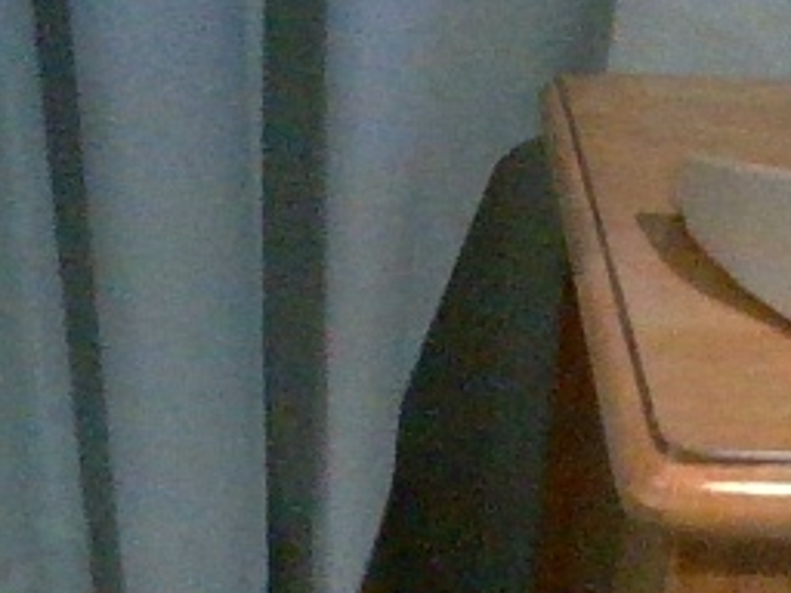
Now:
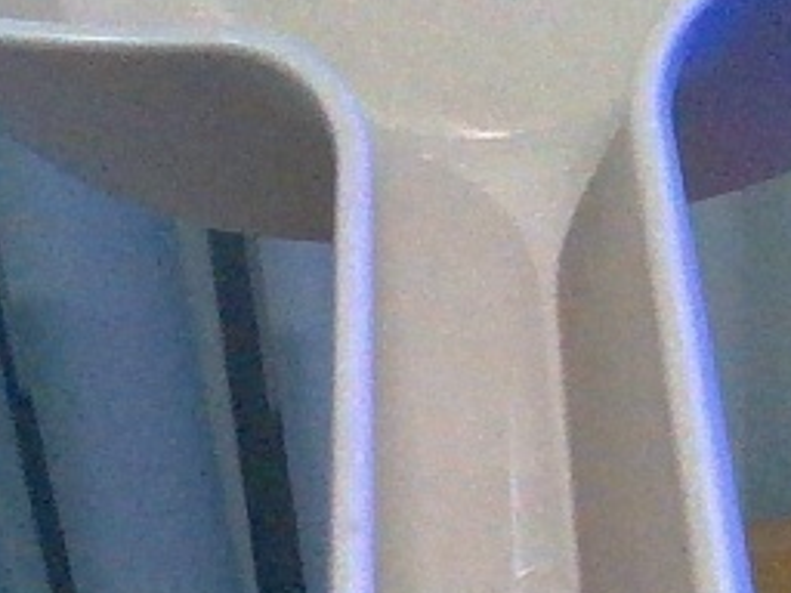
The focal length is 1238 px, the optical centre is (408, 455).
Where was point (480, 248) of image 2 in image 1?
out of view
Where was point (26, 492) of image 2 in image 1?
out of view
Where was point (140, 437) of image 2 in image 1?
out of view
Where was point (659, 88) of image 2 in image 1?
out of view
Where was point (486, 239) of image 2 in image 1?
out of view
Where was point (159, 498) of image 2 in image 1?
out of view
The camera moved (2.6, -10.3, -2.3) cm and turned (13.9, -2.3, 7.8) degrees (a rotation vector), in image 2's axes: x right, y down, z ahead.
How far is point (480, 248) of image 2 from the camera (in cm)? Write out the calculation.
In image 1: out of view, so can't triangulate
Depth ≈ 12.1 cm
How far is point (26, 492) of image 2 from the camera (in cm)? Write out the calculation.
In image 1: out of view, so can't triangulate
Depth ≈ 72.3 cm
